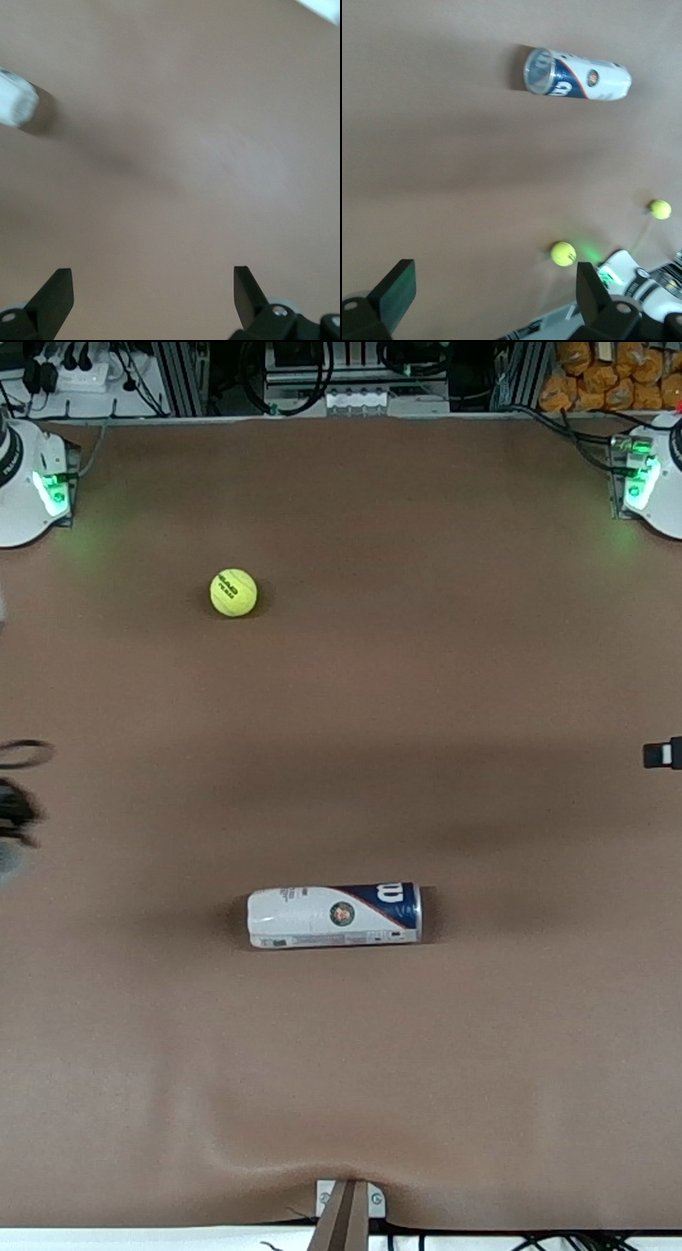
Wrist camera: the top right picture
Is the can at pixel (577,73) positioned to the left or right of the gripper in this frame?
Right, that's it.
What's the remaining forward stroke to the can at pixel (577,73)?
Close to 0.309 m.
